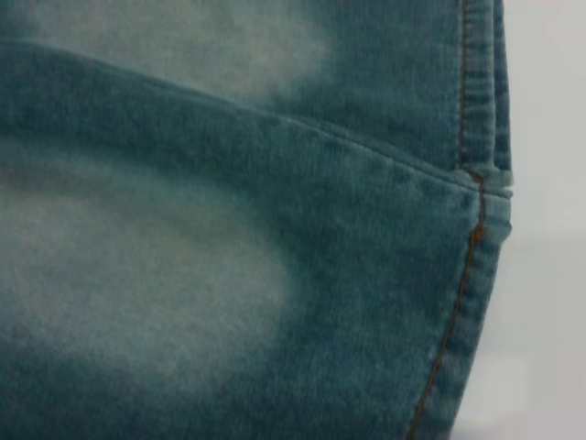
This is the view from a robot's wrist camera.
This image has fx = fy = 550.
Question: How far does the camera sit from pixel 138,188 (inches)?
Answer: 9.4 in

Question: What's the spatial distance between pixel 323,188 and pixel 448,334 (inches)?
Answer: 3.0 in

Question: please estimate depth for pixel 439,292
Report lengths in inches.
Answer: 9.0 in

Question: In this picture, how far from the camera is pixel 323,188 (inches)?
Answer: 9.0 in

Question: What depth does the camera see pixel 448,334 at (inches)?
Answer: 8.8 in

